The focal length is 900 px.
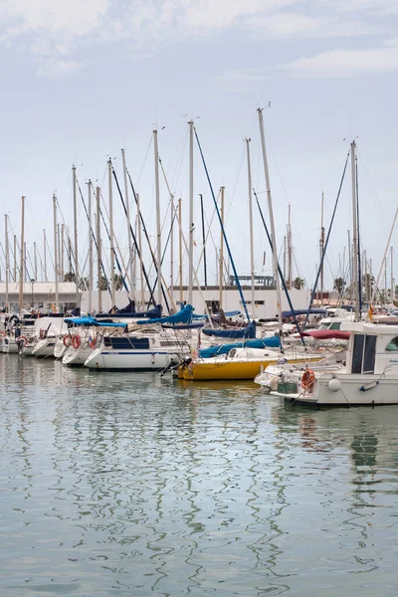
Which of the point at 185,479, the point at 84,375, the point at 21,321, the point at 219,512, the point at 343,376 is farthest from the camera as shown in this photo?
the point at 21,321

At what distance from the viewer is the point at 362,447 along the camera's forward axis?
23.6 m

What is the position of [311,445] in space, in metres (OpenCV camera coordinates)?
(3.02, 3.93, 24.05)

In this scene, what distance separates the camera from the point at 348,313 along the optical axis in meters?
58.1

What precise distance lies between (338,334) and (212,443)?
560 inches

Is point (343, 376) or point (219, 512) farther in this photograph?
point (343, 376)

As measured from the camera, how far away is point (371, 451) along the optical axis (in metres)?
23.0

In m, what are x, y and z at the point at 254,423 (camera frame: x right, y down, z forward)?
(1.74, 3.95, 28.39)

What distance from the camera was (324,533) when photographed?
1495cm

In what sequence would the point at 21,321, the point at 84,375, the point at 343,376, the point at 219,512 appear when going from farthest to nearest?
the point at 21,321 → the point at 84,375 → the point at 343,376 → the point at 219,512

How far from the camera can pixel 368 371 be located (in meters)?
30.6

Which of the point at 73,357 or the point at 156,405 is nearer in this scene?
the point at 156,405

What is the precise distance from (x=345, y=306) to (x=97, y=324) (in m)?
31.8

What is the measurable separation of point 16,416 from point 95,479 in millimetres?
11893

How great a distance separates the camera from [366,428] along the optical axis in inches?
1053

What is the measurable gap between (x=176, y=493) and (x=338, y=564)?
559 cm

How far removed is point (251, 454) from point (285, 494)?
4.80 m

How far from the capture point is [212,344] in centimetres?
4831

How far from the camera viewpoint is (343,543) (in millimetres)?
14344

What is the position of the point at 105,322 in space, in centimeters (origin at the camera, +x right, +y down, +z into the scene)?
(-548, 144, 5294)

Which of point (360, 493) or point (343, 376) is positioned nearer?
point (360, 493)

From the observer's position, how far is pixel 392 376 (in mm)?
30531

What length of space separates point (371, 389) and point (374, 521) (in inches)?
590
